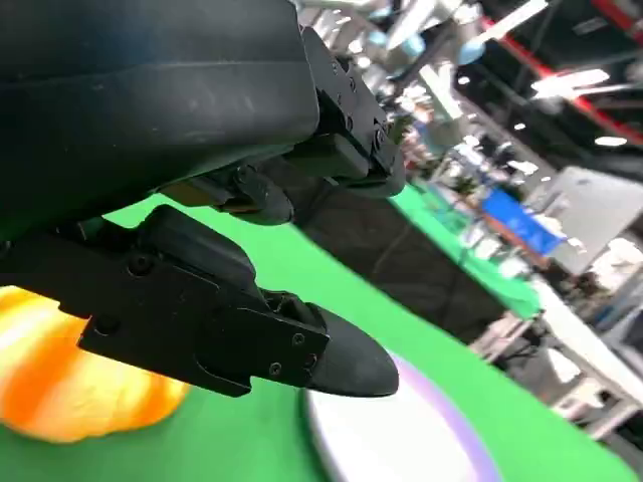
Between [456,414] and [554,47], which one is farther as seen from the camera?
[554,47]

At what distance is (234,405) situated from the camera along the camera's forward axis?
262 millimetres

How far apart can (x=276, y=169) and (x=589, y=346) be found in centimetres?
120.4

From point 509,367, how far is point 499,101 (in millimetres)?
4205

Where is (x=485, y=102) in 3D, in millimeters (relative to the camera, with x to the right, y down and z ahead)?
(2268, -2004, 5618)

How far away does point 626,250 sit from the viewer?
4781mm

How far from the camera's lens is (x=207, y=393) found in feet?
0.842

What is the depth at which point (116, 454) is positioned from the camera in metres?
0.192

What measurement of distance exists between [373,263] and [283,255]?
622 mm

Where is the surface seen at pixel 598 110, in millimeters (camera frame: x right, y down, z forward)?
(3721, -1814, 5361)

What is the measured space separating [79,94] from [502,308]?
118.9cm

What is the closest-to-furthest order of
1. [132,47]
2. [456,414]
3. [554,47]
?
[132,47], [456,414], [554,47]

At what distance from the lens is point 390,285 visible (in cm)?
112.2

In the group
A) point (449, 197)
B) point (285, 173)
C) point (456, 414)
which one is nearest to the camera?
point (456, 414)

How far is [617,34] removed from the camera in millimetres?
4006

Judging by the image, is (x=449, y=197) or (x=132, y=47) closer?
(x=132, y=47)

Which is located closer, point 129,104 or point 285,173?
point 129,104

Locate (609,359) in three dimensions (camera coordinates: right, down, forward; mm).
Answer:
(997, 417, 1381)

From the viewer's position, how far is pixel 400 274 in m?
1.108

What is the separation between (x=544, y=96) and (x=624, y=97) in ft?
3.016

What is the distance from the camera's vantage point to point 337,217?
1.079 metres

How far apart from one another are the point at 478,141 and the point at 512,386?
18.834ft

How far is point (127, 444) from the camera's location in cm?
19.9
